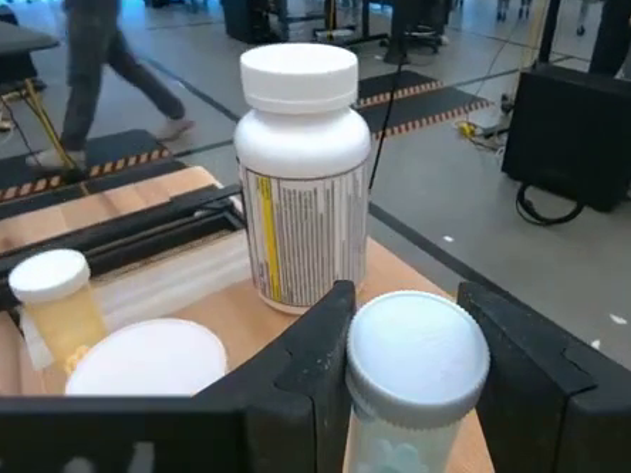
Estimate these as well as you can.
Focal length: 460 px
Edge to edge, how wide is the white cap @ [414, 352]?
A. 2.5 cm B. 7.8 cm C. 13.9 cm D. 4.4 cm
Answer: A.
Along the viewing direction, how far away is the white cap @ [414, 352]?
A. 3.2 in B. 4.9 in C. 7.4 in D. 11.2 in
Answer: A.
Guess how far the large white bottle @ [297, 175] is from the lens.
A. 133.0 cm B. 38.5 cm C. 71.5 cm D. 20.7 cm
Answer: D.
